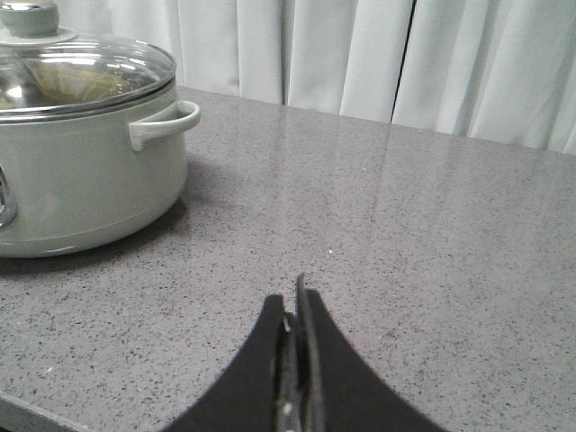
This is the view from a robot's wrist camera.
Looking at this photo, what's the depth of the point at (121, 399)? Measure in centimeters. 28.2cm.
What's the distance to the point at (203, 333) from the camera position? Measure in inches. 13.1in.
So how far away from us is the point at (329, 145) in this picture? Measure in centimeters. 66.4cm.
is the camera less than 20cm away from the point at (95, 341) No.
